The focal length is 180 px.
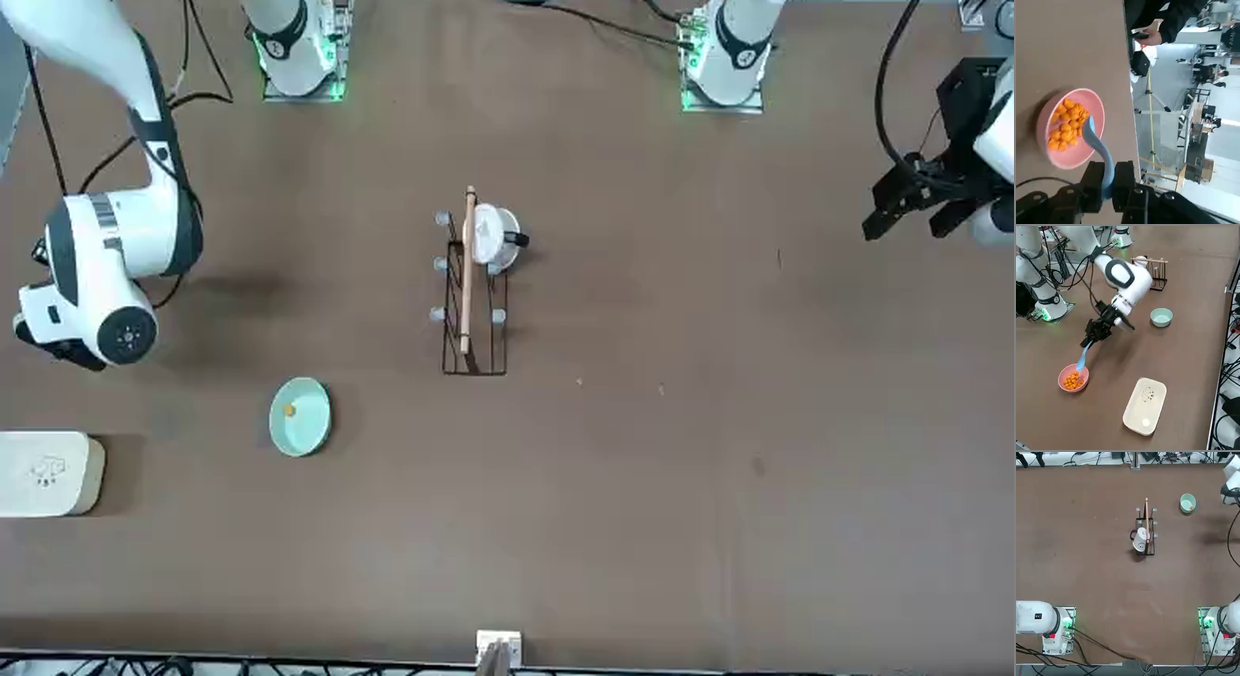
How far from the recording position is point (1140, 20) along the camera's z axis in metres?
1.062

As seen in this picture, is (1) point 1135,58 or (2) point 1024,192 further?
(1) point 1135,58

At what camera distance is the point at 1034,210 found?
8.8cm

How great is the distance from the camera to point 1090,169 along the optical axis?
0.127 meters

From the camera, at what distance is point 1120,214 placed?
2.274ft

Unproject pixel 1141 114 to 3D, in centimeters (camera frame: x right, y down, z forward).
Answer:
(20.5, 4.6, 273.0)

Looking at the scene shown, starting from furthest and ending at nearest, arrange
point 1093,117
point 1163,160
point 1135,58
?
point 1163,160 > point 1135,58 > point 1093,117

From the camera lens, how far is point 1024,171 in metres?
0.284

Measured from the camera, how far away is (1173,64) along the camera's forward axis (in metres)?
3.953

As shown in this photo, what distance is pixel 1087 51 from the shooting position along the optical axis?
0.368m

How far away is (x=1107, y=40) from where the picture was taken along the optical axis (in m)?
0.422

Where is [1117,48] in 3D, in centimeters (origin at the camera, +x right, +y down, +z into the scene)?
(-2.8, -16.4, 46.9)

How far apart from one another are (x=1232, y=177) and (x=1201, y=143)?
259.8 centimetres

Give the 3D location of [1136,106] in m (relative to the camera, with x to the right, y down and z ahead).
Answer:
(0.127, -0.082, 2.566)

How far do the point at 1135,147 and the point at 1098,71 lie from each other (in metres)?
0.389

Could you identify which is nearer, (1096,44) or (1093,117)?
(1093,117)

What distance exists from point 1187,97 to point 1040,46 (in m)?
5.957

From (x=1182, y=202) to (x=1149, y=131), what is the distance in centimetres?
312.6

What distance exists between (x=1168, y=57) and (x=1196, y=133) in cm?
173.1

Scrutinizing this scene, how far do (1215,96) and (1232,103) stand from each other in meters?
0.537

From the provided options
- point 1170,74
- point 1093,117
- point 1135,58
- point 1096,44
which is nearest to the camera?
point 1093,117

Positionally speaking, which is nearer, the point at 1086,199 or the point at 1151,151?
the point at 1086,199

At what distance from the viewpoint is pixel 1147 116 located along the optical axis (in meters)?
2.941
